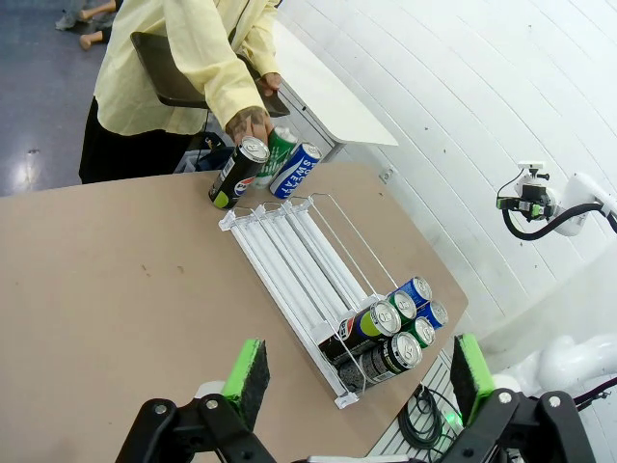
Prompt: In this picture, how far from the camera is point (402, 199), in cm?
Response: Depth: 206.7 centimetres.

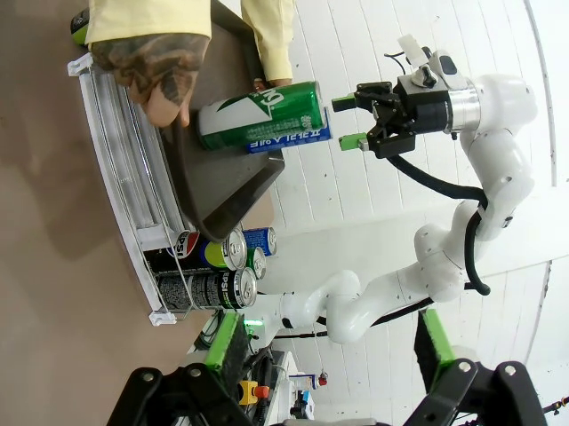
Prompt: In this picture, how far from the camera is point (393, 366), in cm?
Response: Depth: 214.2 centimetres.

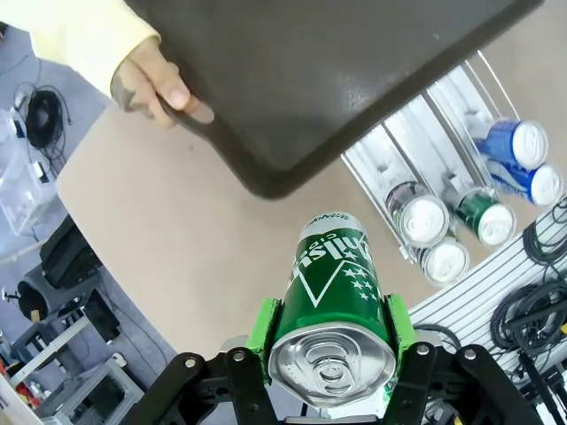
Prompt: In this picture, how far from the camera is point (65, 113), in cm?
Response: Depth: 148.6 centimetres.

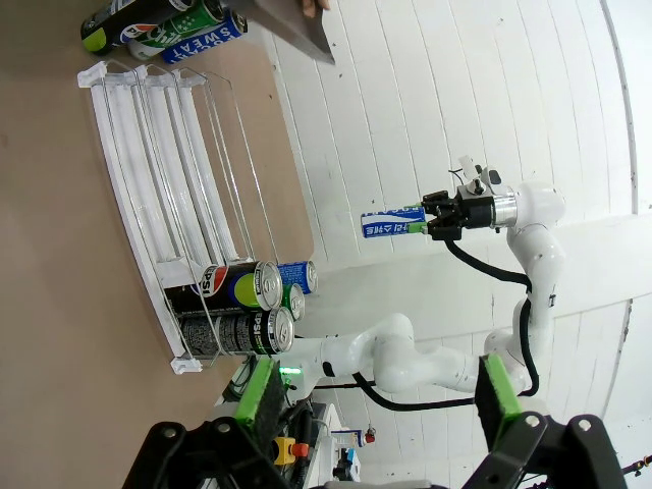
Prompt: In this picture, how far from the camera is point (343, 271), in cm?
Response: Depth: 203.6 centimetres.

